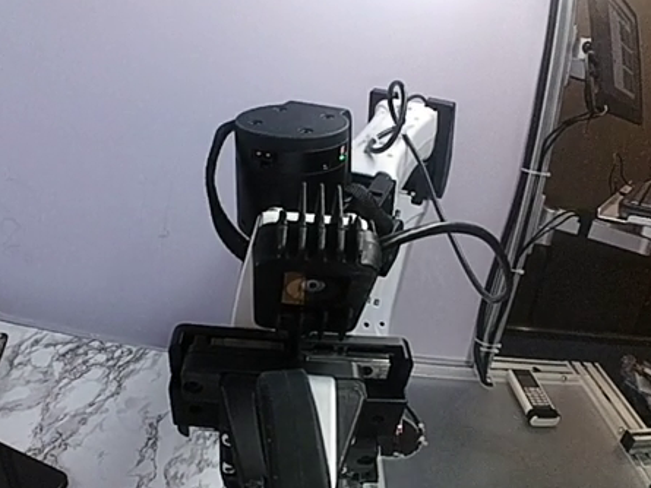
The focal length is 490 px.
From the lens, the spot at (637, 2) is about 1961 mm away.
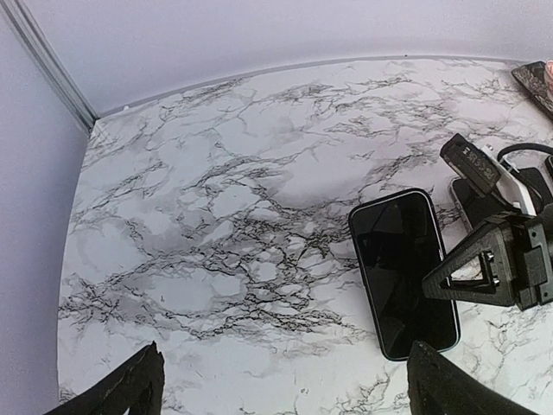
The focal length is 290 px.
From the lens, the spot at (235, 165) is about 371 mm away.
